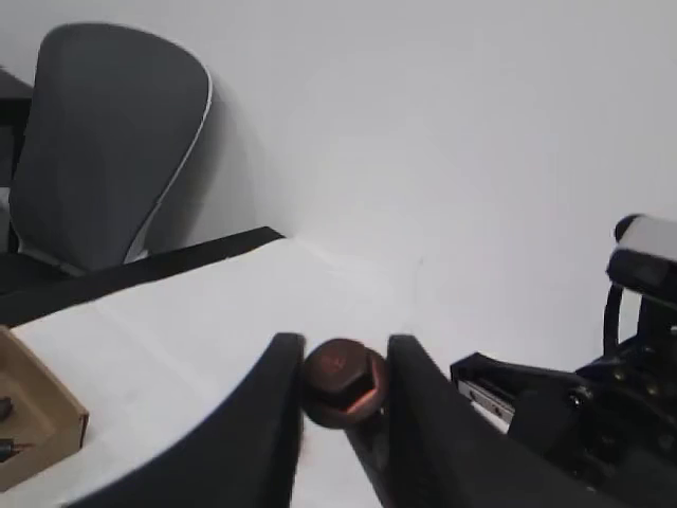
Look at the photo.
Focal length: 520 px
Along the camera's depth axis, how much farther is the spot at pixel (314, 39) than the spot at pixel (269, 442)? Give it in millimeters.
by 760 millimeters

Distance from the copper-coloured metal bolt near (339, 379) to the spot at pixel (226, 360)? Give it in millimeters.
Just about 539 millimeters.

Work out how far the spot at pixel (339, 189) is from the spot at pixel (182, 149). Give it in millimeters.
roughly 302 millimeters

Guess how far the copper-coloured metal bolt near (339, 379) is from the lens. Give it in millimeters.
It's 105 millimeters away.

Tell me the distance from the viewpoint to the spot at pixel (226, 360). Give it in millimeters.
It's roughly 614 millimeters from the lens.

What's the z-distance of the spot at pixel (339, 189) from the camera? Give it in millimeters.
I'd estimate 876 millimeters.

If you measured from the camera, how much farther would the spot at pixel (58, 227) be than the spot at pixel (182, 149)? Give it in millimeters.
Roughly 194 millimeters farther from the camera.

